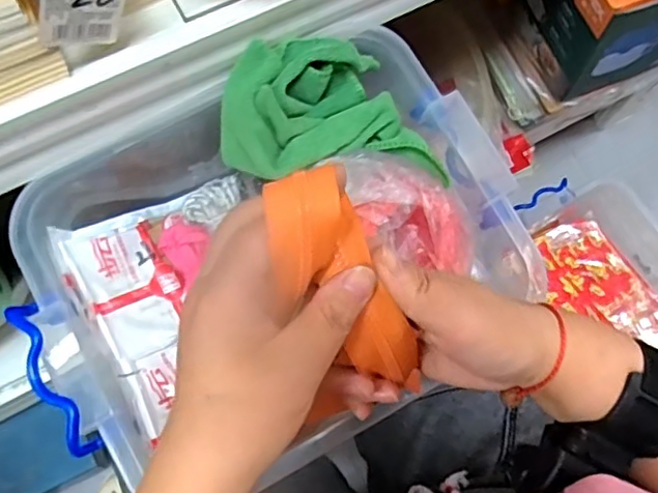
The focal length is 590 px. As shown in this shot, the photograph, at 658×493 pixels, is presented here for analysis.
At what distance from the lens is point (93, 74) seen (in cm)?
36.3

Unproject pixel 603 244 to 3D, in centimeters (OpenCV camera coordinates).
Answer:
(43.5, -0.2, 93.3)

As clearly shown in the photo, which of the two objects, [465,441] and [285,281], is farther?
[465,441]

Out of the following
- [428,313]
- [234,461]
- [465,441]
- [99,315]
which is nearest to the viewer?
[234,461]

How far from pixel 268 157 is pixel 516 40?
1.570ft

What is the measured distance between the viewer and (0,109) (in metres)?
0.359

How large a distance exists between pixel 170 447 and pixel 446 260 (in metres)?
0.226

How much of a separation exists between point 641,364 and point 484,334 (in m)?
0.093

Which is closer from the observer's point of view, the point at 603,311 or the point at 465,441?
the point at 465,441

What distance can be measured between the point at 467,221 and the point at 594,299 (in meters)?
0.572

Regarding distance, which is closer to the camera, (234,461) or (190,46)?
(234,461)

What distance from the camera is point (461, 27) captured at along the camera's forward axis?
71.9cm

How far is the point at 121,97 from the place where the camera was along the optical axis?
1.249 ft

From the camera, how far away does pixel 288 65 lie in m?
0.390

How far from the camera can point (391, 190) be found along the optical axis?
37.9 centimetres

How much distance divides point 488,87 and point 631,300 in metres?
0.420

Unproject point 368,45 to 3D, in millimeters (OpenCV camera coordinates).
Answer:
(29, -147, 432)

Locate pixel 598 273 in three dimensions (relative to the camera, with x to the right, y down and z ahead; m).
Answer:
(0.421, 0.043, 0.919)

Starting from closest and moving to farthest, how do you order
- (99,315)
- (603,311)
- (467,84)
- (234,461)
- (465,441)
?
(234,461), (99,315), (465,441), (467,84), (603,311)

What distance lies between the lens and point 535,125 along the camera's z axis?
761mm

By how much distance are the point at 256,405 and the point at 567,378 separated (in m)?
0.164

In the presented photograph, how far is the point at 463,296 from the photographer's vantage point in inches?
10.64

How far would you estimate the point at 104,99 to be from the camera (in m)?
0.377
